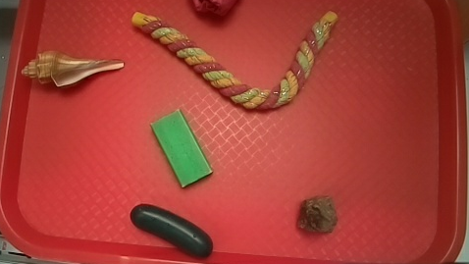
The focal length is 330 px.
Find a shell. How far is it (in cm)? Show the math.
Pixel: (69, 69)
Edges: (70, 85), (74, 58)
Size in the image = sqrt((74 - 70)^2 + (85 - 58)^2) = 27 px
Physical size: about 2.4 cm
Distance from the camera = focal length * physical size / size in the image = 330 * 2.4 / 27 = 29.3 cm
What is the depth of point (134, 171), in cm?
29.3
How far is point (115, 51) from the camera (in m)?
0.303
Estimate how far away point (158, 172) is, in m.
0.292
